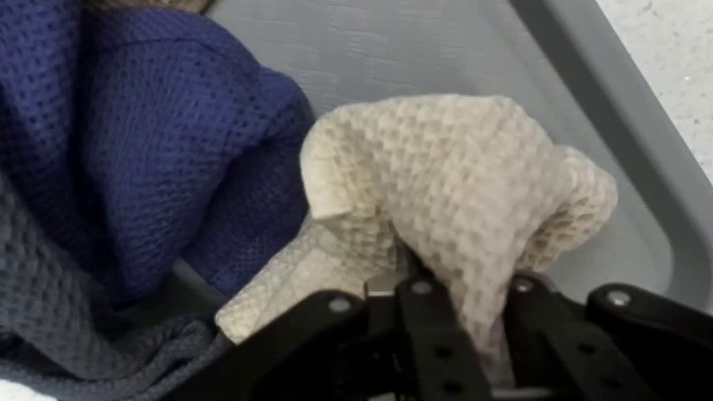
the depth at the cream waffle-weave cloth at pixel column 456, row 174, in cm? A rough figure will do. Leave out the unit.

14

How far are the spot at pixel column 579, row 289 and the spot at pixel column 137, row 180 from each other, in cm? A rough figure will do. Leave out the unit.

18

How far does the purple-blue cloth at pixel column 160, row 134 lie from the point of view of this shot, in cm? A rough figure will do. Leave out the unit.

19

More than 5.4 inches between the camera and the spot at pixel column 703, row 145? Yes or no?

Yes

